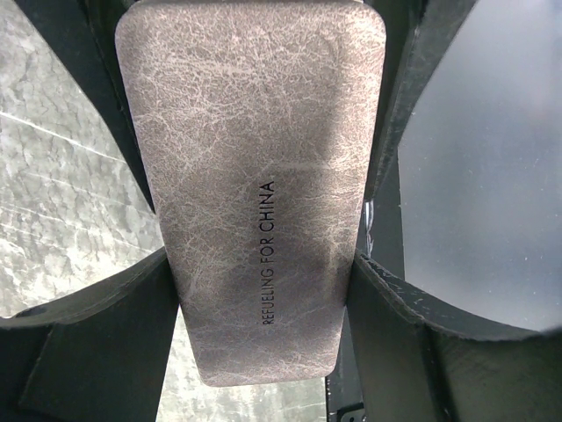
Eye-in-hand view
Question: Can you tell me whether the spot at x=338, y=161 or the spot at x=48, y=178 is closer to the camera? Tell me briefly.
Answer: That would be the spot at x=338, y=161.

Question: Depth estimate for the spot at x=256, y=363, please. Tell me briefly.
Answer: It's 15.4 cm away.

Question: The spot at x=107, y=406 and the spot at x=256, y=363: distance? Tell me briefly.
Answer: I'd say 8.0 cm.

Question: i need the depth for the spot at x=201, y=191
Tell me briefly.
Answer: The depth is 10.1 cm.

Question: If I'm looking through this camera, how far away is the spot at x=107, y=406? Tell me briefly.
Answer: Depth: 8.3 cm.

